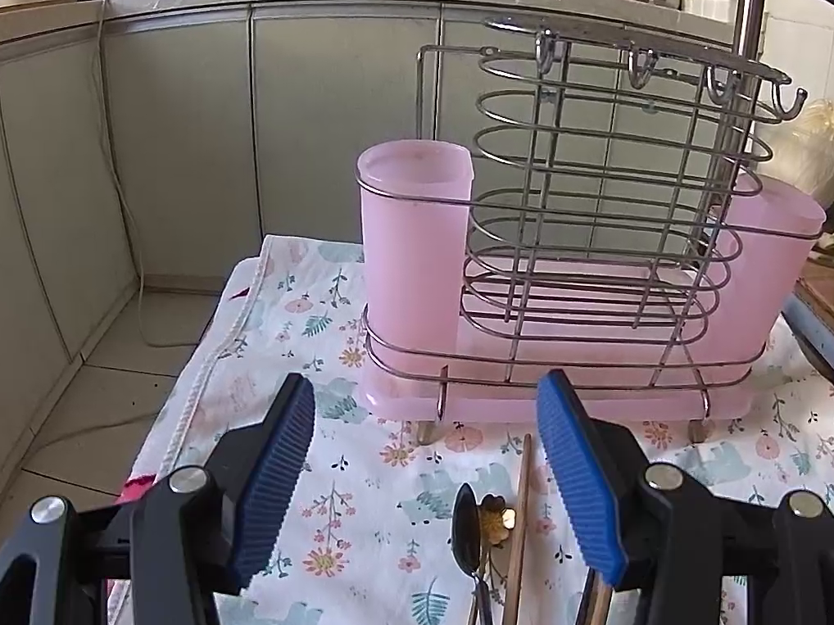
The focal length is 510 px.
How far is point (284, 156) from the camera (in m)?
1.06
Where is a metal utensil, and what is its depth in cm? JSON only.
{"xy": [466, 538], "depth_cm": 22.7}
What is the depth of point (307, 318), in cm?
38.9
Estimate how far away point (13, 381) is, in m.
0.67
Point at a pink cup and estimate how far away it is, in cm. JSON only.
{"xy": [412, 239], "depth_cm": 24.4}
